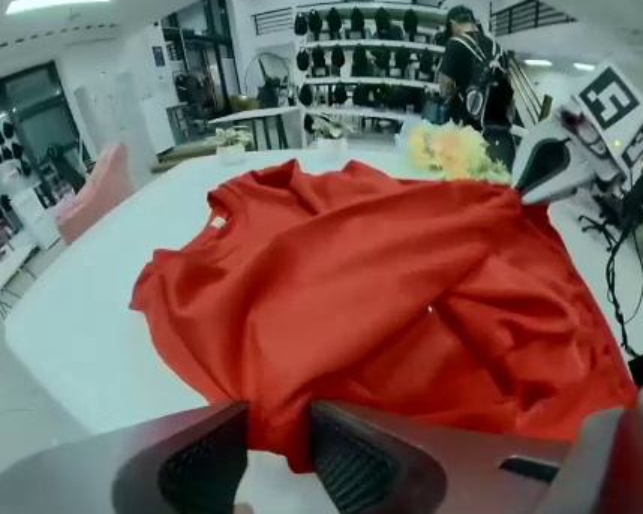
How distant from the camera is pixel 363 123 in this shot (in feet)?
11.804

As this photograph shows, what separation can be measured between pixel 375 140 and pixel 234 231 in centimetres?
346.4

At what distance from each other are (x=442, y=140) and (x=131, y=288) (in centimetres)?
54.3

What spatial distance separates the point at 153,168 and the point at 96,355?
458.6 cm

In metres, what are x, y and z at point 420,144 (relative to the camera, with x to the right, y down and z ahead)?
(0.196, -0.222, 0.423)

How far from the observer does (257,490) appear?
80 millimetres

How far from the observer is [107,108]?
2.242 m

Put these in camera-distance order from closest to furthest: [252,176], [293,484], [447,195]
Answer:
[293,484] < [447,195] < [252,176]

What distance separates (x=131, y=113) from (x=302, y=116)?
288.8 centimetres

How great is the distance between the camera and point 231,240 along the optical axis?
0.786ft

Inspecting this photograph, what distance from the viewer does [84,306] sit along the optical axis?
0.171 meters

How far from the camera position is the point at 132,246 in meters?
0.255

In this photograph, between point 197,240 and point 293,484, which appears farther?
point 197,240

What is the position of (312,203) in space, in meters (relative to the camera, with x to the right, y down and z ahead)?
(-0.010, -0.066, 0.278)

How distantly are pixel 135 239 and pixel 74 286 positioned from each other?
113 mm

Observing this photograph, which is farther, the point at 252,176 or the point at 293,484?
the point at 252,176

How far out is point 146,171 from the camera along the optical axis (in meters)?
3.217

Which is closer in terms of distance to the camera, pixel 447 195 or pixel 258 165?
pixel 447 195

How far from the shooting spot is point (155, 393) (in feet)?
0.379

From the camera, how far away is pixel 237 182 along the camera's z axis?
31.1 centimetres

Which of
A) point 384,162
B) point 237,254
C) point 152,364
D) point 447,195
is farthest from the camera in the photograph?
point 384,162

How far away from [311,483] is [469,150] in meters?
0.504

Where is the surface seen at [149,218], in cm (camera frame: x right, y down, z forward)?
(-28.5, -7.5, 31.6)
